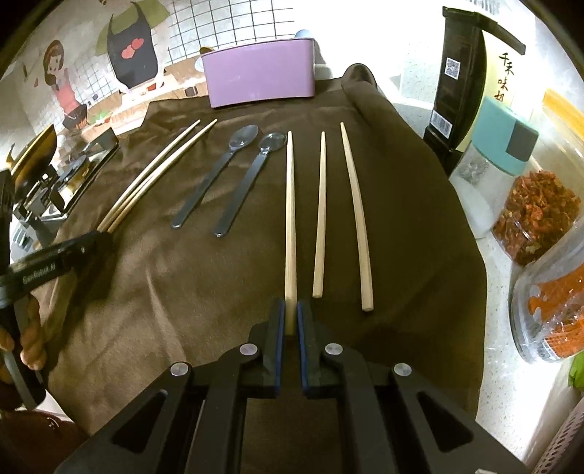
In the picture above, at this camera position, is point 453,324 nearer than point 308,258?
Yes

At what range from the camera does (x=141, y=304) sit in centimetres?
14.1

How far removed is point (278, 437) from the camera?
89 millimetres

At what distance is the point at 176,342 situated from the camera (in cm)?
12.6

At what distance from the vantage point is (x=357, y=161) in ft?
0.66

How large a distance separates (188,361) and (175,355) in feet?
0.04

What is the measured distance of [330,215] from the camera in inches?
6.69

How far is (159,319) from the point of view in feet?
0.44

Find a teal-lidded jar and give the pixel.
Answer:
(500, 153)

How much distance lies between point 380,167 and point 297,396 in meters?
0.20

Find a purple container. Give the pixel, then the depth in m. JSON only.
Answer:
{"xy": [259, 73], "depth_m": 0.272}

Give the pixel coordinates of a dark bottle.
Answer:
(464, 73)

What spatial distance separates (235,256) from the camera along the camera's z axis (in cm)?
15.9

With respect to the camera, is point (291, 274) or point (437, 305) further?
point (291, 274)

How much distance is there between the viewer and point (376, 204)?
0.17 meters

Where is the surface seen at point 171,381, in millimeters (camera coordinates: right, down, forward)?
(-38, 43, 55)

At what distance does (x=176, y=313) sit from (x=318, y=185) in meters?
0.15

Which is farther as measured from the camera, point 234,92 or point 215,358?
point 234,92

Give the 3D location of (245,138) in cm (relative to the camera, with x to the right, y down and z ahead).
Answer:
(-5.5, -13.3, 24.6)

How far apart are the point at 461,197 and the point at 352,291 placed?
121mm
